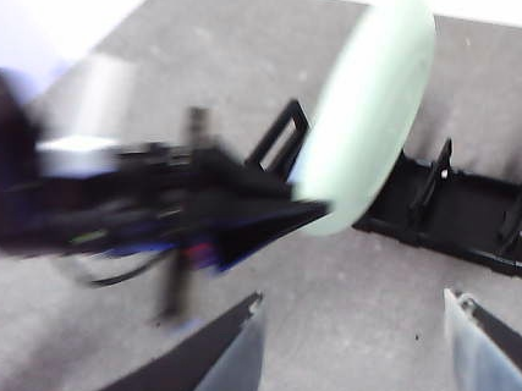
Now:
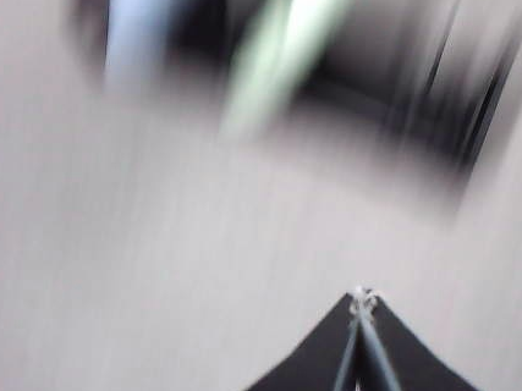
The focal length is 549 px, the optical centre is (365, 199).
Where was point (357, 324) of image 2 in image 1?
on the gripper
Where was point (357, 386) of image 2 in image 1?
on the gripper
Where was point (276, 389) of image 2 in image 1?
on the gripper
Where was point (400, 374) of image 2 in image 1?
on the gripper
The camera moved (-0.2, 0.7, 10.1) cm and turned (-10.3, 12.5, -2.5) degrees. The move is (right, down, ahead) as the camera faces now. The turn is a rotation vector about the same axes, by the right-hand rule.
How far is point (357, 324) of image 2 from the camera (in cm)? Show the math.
Match in image 1: it moves with the camera, so can't triangulate
Estimated depth: about 11.3 cm
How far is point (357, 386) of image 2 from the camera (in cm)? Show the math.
Match in image 1: it moves with the camera, so can't triangulate
Estimated depth: about 12.8 cm
